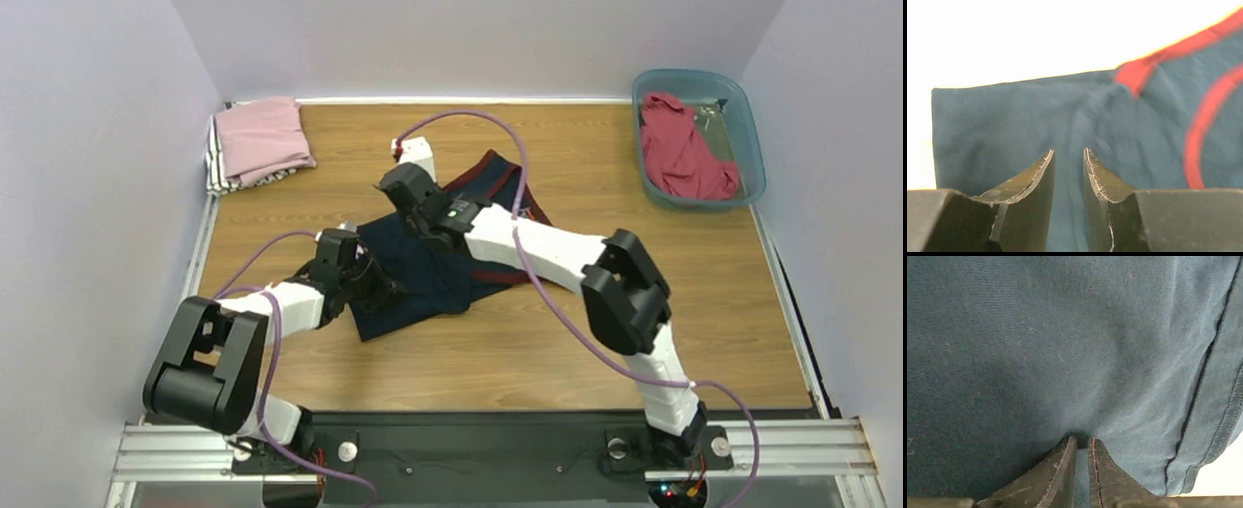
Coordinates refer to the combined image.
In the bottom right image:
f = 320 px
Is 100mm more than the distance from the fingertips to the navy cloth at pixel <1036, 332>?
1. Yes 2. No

1

